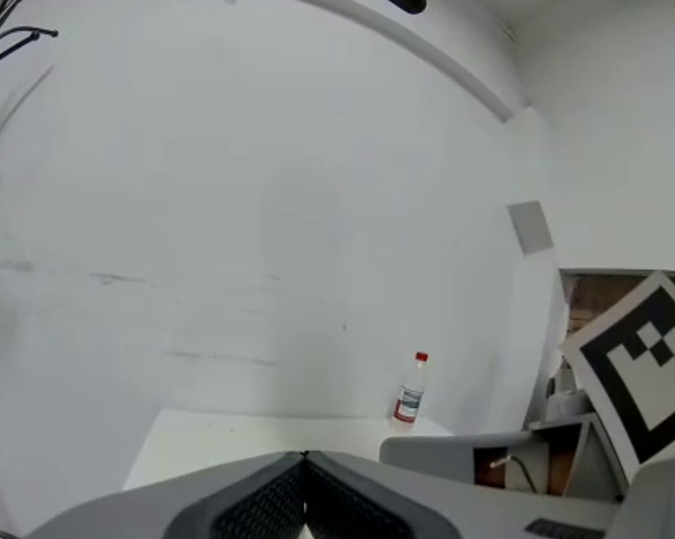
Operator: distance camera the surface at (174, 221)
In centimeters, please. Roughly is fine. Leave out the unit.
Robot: 51
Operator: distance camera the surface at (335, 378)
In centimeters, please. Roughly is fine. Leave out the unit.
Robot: 63
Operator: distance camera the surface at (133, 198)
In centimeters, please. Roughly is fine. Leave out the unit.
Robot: 47
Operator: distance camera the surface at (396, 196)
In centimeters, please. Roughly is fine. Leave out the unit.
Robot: 77
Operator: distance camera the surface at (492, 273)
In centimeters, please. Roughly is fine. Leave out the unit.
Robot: 96
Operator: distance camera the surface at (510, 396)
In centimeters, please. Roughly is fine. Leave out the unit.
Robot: 101
